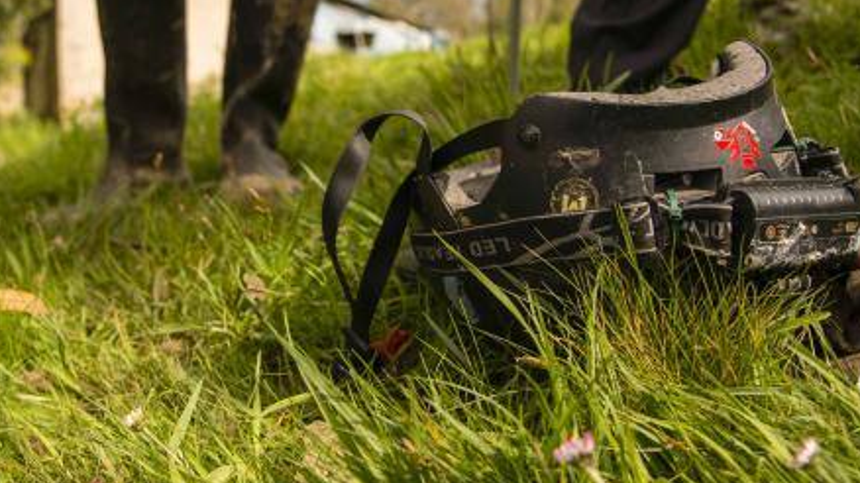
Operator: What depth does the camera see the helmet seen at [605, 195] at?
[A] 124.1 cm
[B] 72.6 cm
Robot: B
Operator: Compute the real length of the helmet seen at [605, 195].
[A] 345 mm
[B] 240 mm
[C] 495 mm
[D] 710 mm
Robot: A
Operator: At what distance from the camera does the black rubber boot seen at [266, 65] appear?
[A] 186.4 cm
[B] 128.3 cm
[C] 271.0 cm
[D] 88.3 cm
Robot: B
